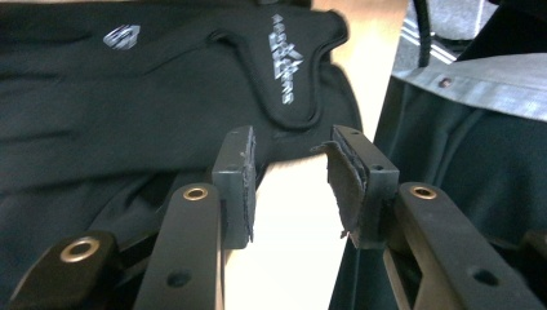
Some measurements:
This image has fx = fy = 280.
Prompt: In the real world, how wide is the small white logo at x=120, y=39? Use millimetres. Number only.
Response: 17

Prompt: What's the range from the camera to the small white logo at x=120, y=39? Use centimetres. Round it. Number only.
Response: 16

